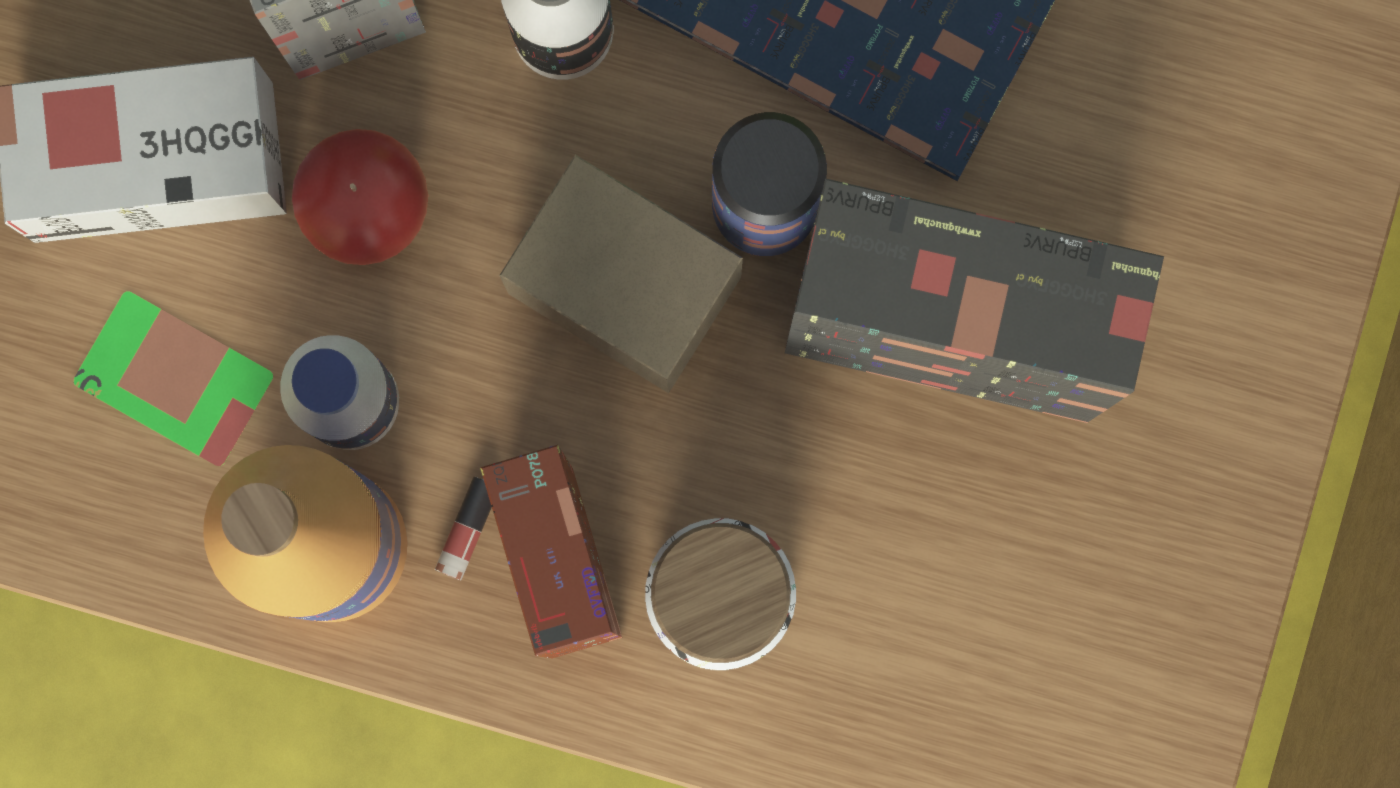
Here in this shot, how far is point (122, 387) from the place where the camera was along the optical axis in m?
1.843

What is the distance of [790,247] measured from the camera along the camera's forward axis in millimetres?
1832

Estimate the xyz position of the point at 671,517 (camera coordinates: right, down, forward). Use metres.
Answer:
(-0.014, 0.061, 1.839)

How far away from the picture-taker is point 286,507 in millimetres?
1538

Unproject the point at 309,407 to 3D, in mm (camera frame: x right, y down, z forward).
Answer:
(-180, 6, 1718)

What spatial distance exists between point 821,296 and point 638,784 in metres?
0.983

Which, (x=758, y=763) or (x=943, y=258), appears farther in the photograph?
(x=758, y=763)

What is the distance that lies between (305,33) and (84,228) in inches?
6.30

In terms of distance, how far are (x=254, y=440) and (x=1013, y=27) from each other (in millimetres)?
428

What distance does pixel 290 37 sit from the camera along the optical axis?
1748mm

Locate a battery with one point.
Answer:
[465,531]

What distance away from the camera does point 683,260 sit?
176.0 centimetres

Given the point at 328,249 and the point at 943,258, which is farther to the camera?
the point at 328,249

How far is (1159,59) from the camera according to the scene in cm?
185.6

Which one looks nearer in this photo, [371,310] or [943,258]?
[943,258]

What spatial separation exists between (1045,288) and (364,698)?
1.040 m

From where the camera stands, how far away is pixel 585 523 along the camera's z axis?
5.738ft

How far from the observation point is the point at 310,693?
2574mm
